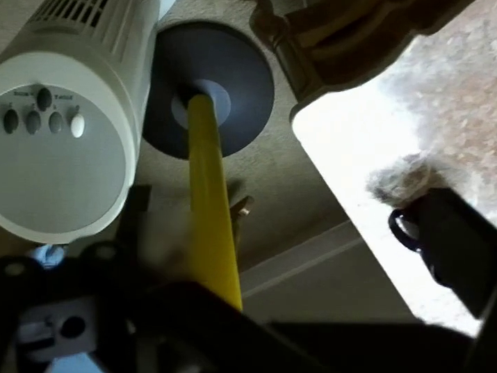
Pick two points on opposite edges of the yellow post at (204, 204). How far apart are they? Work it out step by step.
True size ≈ 6.3 cm
Edge pixels: (191, 206), (228, 201)
Size in the image = √((228 − 191)² + (206 − 201)²) = 37 px
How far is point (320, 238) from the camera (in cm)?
146.7
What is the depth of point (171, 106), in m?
1.179
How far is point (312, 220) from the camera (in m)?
1.443
